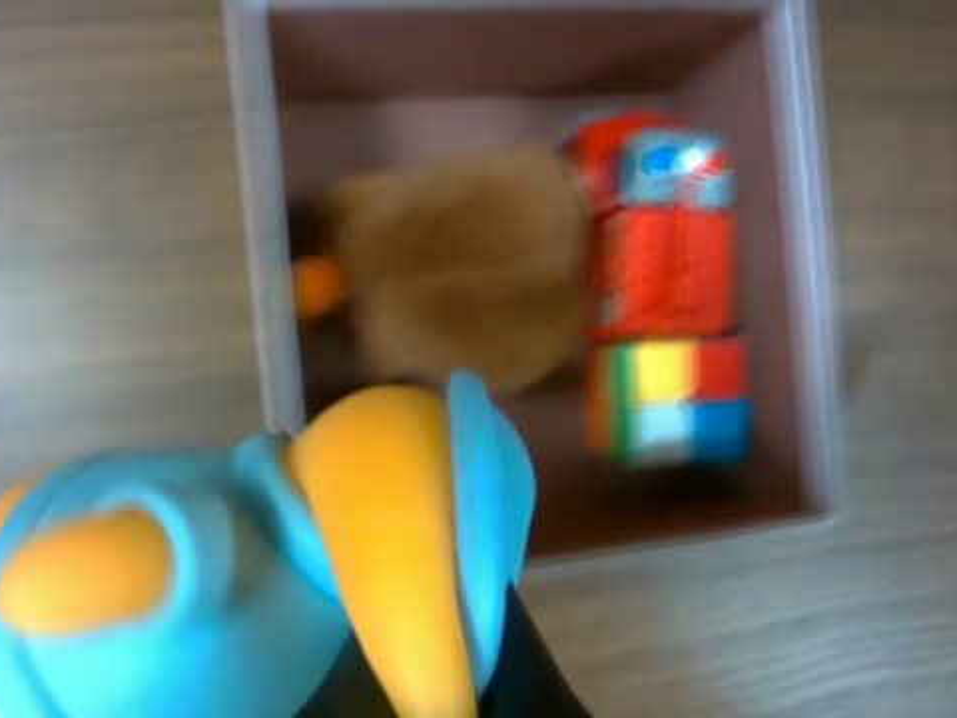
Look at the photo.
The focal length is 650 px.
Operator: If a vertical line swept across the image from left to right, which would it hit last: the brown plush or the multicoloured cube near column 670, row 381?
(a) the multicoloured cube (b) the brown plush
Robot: (a)
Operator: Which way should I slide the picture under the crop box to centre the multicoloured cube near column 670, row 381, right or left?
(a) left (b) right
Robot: (a)
